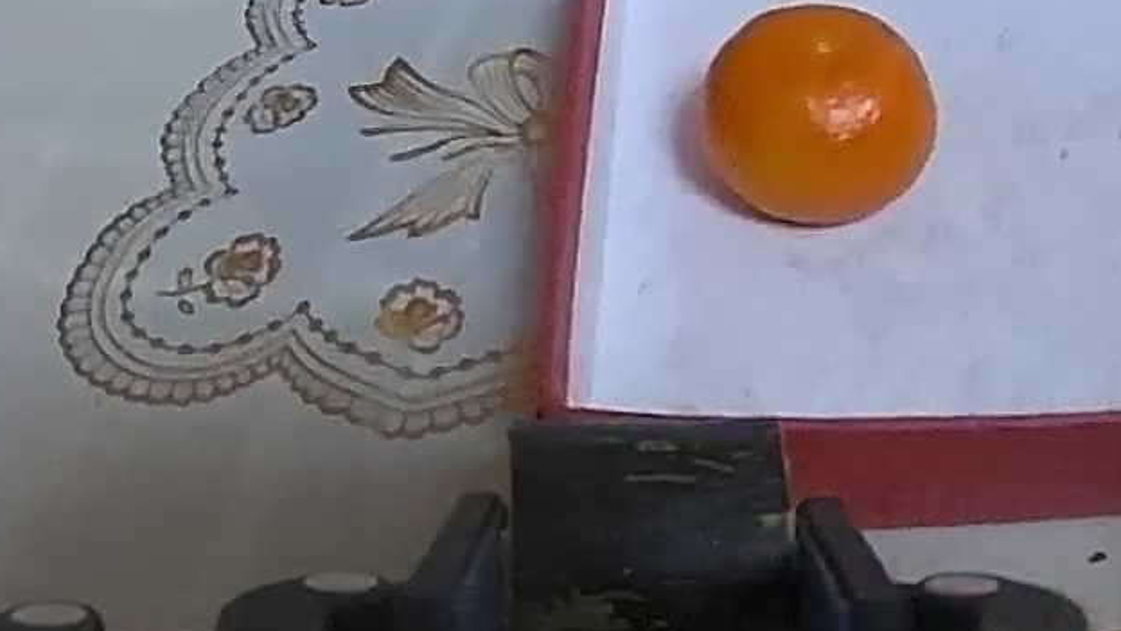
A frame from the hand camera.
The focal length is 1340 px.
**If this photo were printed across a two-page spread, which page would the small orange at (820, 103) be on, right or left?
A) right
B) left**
A) right

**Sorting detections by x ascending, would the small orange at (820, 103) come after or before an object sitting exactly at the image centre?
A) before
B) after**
B) after

